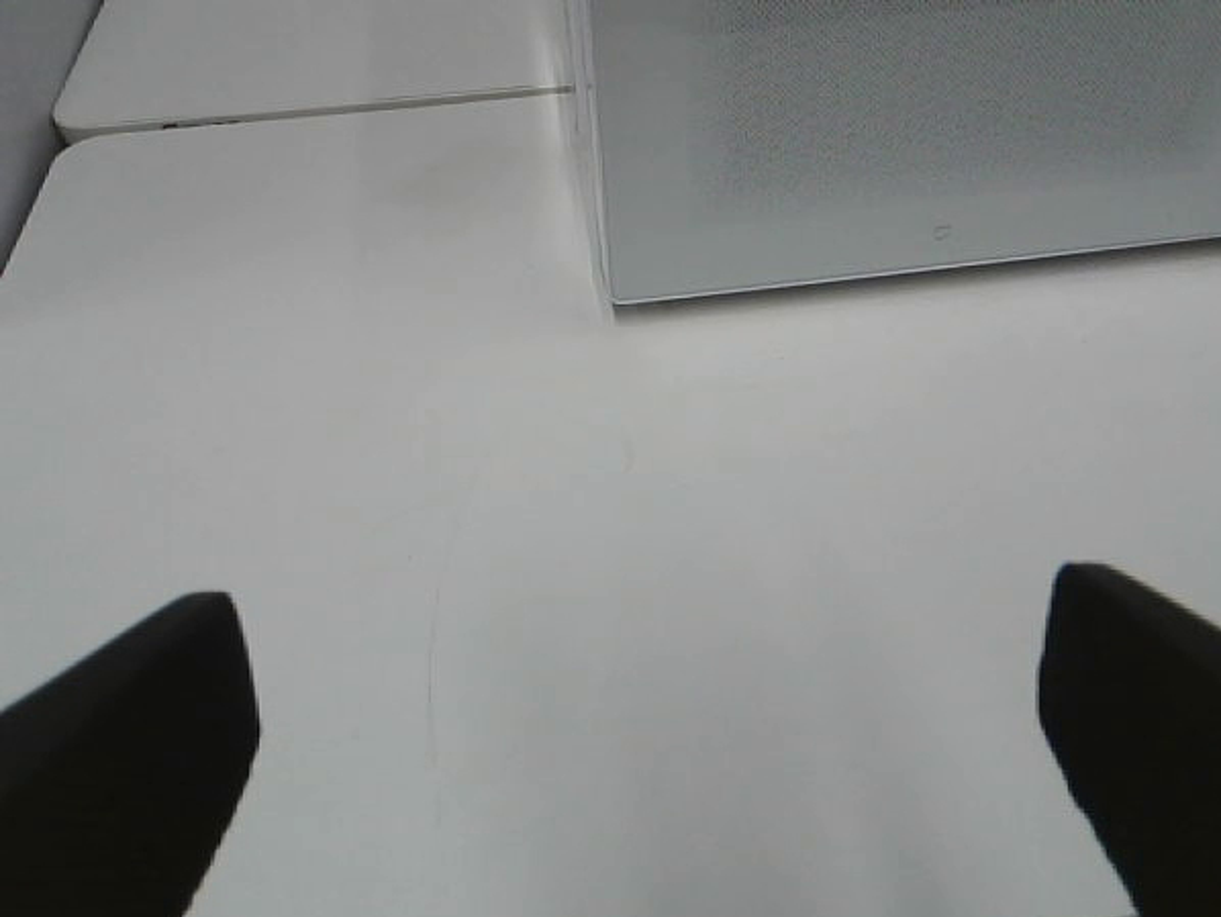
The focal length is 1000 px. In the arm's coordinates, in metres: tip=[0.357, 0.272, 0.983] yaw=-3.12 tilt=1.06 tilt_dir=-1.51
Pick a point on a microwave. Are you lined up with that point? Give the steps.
Microwave: at (768, 143)
Spot straight below the gripper: below the image
Error right in the image ~ 0.051 m
Error up in the image ~ 0.359 m
Image right, in the arm's axes = (cos(yaw), sin(yaw)) = (cos(-3.12), sin(-3.12)) = (-1.000, -0.022)
Image up, in the arm's axes = (-sin(yaw), cos(yaw)) = (0.022, -1.000)
Move = error right * image right + error up * image up = 0.051 * (-1.000, -0.022) + 0.359 * (0.022, -1.000) = (-0.043, -0.360) m
Target = tip + move = (0.357, 0.272) + (-0.043, -0.360) = (0.314, -0.088) m
Length of the move = sqrt((-0.043)**2 + (-0.360)**2) = 0.363 m
Lined up (within 0.02 m)? 0.363 >= 0.02, so no
